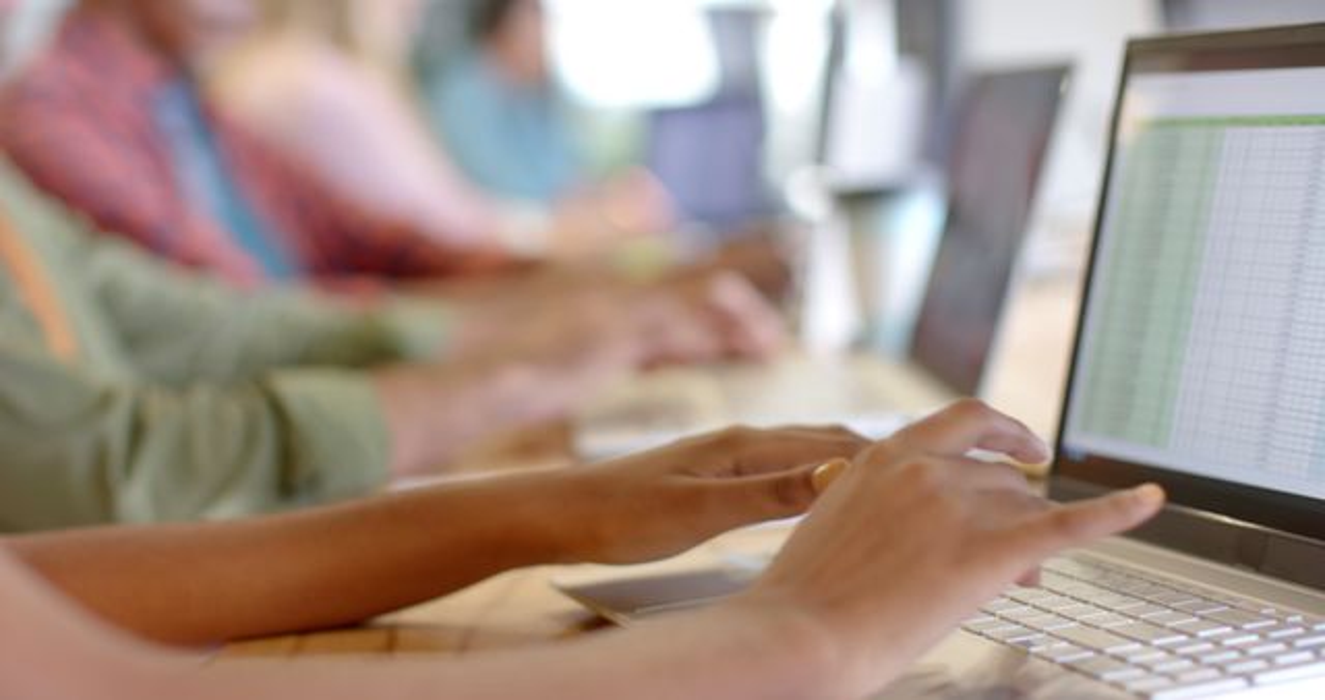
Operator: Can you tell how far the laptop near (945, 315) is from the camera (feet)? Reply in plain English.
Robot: I'd estimate 5.0 feet.
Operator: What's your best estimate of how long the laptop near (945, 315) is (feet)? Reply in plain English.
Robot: Roughly 1.2 feet at its longest.
